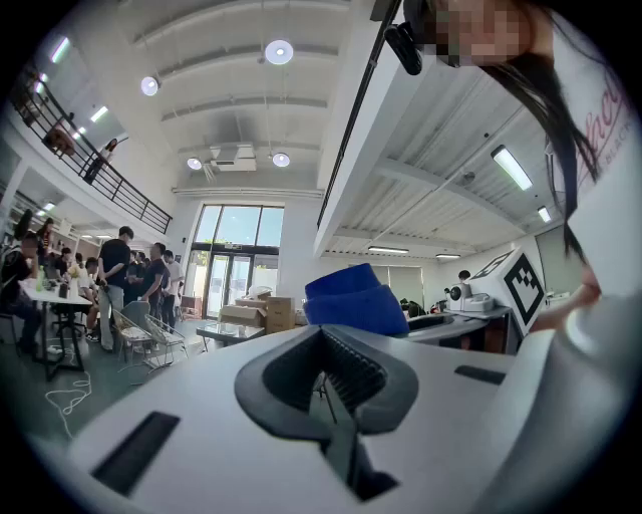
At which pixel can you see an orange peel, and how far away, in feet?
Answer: I can't spot any orange peel.
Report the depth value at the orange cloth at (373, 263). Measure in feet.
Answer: I'd need a view that shows the orange cloth, and this one doesn't.
